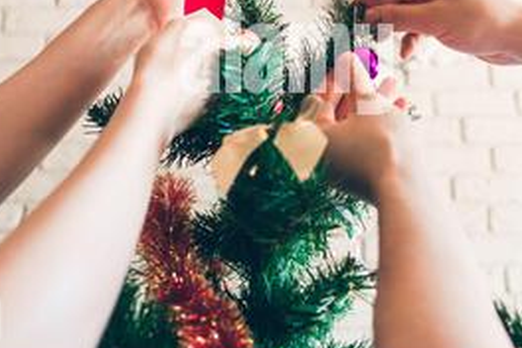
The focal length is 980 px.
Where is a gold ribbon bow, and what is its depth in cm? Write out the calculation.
Position in the image: (287, 143)
Edge pixels: (212, 167), (321, 131)
Apparent span = sqrt((321 - 212)^2 + (167 - 131)^2) = 115 px
True span: about 12.4 cm
Depth = focal length * true span / apparent span = 980 * 12.4 / 115 = 105.7 cm
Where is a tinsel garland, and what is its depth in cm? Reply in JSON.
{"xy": [188, 279], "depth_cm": 115.4}
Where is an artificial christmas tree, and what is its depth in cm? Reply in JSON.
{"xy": [267, 198], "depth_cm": 112.3}
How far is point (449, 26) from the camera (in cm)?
134.8
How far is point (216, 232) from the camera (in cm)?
121.2
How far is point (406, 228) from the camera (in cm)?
106.0
